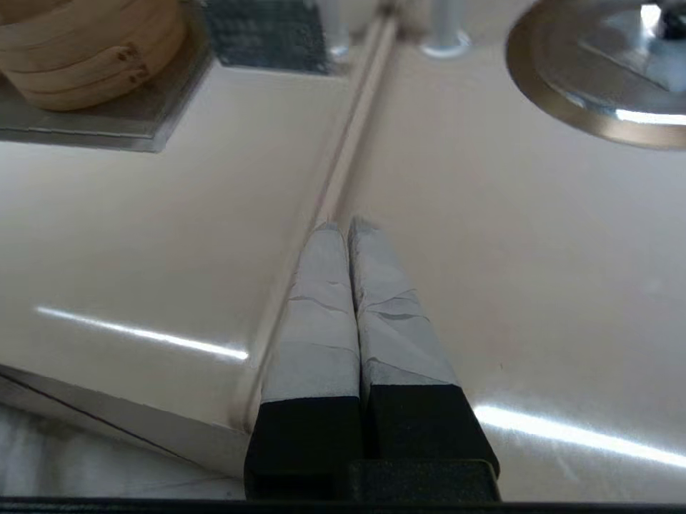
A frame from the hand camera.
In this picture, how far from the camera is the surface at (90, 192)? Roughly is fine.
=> 0.56 metres.
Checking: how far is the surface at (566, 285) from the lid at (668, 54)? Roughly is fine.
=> 0.30 metres.
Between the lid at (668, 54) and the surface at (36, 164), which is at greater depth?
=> The surface at (36, 164).
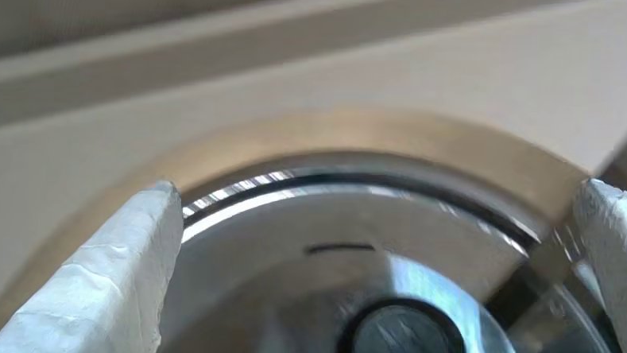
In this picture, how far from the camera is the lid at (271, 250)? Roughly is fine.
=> 0.22 metres.
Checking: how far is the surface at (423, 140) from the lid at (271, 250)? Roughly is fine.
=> 0.09 metres.
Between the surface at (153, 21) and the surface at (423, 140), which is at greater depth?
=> The surface at (153, 21).
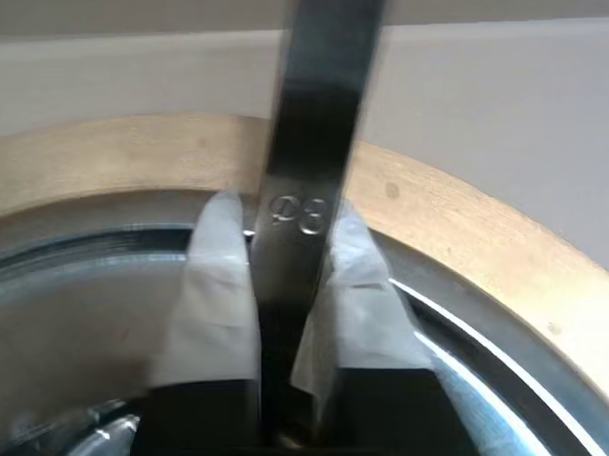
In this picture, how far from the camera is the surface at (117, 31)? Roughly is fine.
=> 0.18 metres.
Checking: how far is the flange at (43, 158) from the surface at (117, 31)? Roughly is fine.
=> 0.07 metres.
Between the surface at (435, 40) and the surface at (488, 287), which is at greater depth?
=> The surface at (435, 40).
